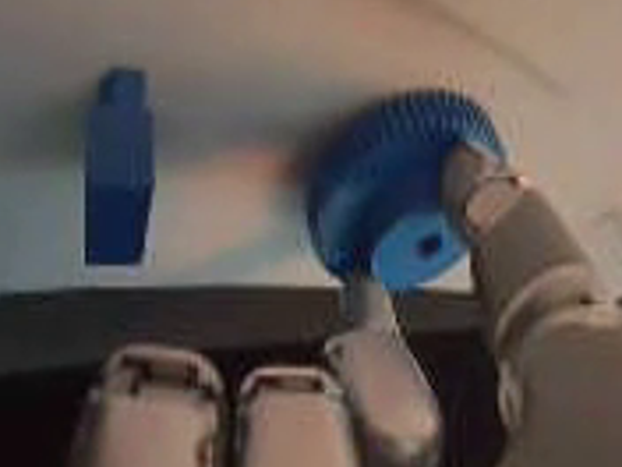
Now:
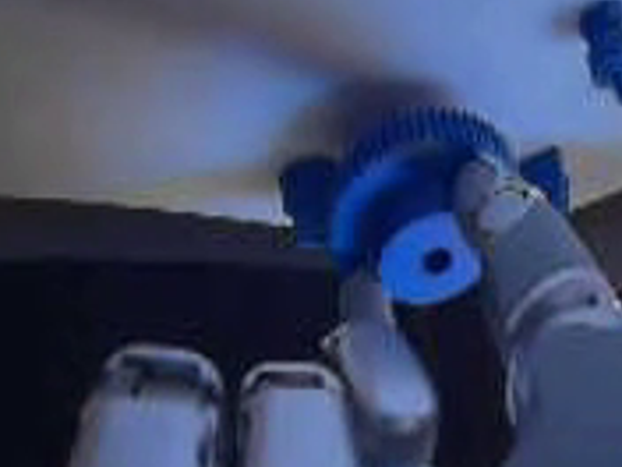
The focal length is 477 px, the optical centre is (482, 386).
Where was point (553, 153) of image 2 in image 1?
out of view
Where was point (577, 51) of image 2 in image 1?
out of view
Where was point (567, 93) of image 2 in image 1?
out of view
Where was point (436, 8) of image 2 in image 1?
out of view
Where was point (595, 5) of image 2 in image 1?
out of view
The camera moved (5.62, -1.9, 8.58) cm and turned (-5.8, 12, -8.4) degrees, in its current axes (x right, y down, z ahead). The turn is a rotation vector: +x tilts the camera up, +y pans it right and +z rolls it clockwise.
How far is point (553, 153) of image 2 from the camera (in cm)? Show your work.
In image 1: out of view, so can't triangulate
Estimated depth ≈ 18.6 cm
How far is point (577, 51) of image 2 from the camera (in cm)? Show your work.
In image 1: out of view, so can't triangulate
Estimated depth ≈ 12.5 cm
